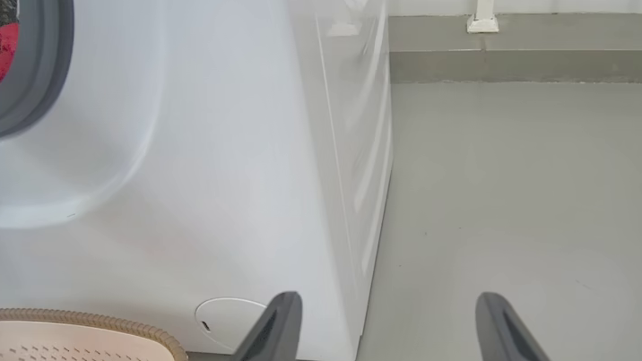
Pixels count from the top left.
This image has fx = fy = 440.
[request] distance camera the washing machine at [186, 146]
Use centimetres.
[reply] 29.9 cm
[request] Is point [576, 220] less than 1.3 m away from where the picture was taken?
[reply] yes
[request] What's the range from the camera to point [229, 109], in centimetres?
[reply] 27.4 cm
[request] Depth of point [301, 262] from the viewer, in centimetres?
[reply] 35.0 cm
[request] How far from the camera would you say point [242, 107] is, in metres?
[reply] 0.271 m
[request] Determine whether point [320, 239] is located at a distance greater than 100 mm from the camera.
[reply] yes
